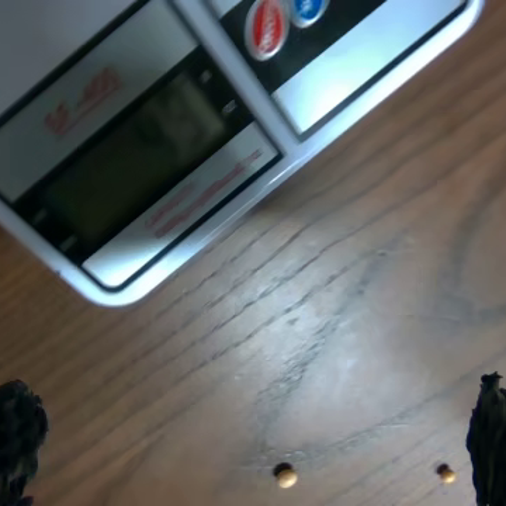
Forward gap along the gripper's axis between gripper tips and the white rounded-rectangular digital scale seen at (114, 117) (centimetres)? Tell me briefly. Around 5.4 cm forward.
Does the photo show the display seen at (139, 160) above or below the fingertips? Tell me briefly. In the photo, the display seen at (139, 160) is above the fingertips.
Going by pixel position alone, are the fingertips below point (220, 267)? Yes.
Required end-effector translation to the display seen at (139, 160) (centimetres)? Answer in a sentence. Travel 3.3 cm to the left, 3.9 cm up and 5.5 cm forward.
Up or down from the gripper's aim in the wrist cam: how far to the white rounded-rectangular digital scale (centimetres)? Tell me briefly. Target offset 5.1 cm up.
